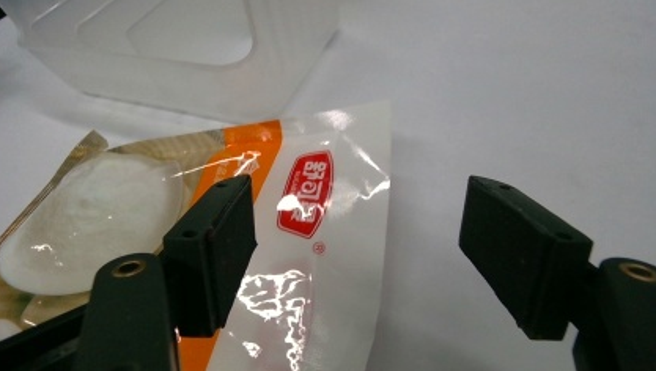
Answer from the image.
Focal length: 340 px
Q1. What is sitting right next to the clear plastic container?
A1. A shiny food packet

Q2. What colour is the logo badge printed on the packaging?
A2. Red with white lettering

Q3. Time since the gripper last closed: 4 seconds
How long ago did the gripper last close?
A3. 4 seconds

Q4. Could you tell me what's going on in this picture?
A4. Two black gripper fingers are held open above a pale surface. A shiny packet with a printed logo lies partly beneath the left finger, and a translucent plastic container stands behind it.

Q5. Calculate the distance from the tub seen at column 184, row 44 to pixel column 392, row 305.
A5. roughly 0.220 metres

